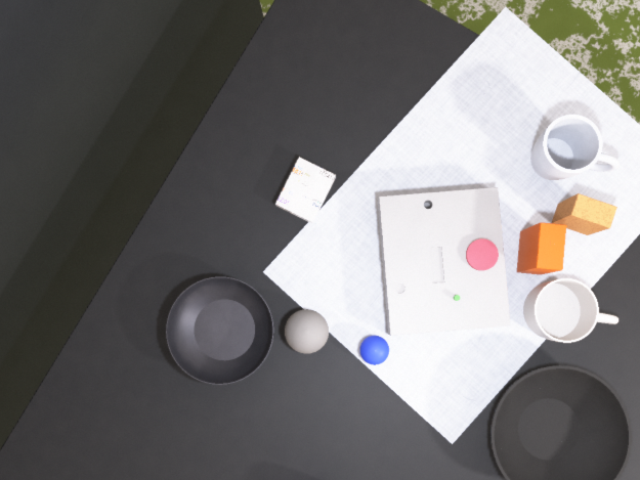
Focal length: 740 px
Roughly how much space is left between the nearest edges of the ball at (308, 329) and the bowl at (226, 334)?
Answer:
1.4 centimeters.
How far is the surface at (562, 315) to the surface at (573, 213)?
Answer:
14.8 centimeters.
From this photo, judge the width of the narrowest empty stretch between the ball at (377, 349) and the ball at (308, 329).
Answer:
4.3 centimeters.
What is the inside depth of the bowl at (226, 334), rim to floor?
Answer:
3.7 centimeters.
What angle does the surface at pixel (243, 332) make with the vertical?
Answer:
90 deg.
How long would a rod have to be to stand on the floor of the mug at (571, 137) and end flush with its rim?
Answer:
8.0 centimeters.
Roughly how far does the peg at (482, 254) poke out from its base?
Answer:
0.9 centimeters.
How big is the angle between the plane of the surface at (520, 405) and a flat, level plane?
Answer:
34 deg.
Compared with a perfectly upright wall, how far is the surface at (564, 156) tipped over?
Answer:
90 deg.
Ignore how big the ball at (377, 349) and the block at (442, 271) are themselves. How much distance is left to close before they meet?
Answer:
0.8 centimeters.
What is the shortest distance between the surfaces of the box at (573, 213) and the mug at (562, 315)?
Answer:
7.0 centimeters.
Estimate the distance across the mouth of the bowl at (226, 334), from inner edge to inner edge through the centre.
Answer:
13.4 centimeters.
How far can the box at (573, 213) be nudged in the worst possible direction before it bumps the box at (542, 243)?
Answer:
1.7 centimeters.
